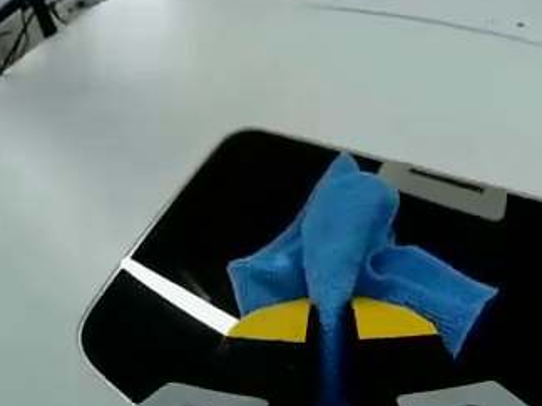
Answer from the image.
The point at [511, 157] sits 162 mm from the camera.
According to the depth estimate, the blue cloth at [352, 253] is 116 mm from the camera.
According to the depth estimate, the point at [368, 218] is 124 mm from the camera.
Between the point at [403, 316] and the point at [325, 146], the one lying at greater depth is the point at [325, 146].
